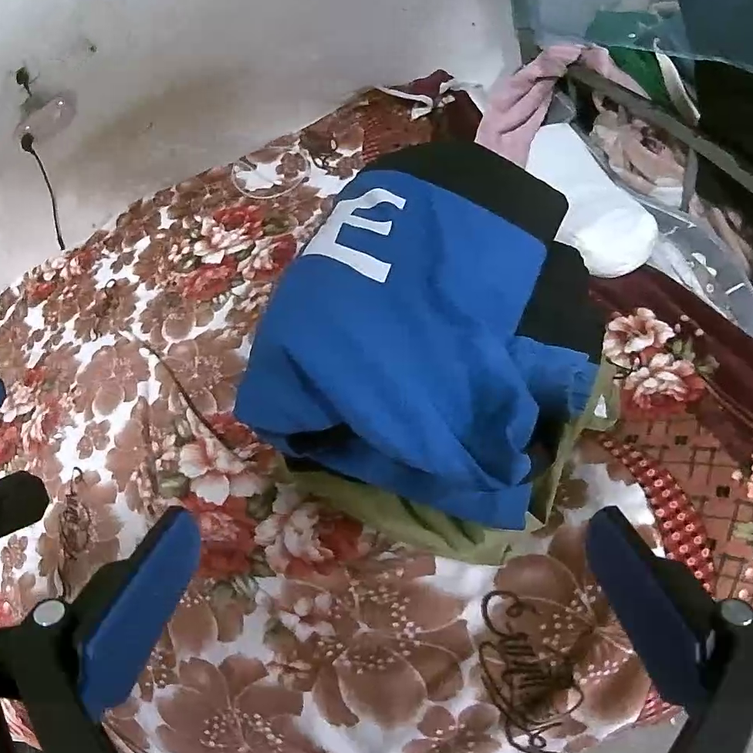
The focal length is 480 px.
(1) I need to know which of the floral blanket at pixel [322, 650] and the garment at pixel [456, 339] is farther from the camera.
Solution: The floral blanket.
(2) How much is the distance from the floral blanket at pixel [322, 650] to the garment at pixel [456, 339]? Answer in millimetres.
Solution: ~333mm.
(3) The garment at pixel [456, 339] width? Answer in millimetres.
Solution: ~255mm.
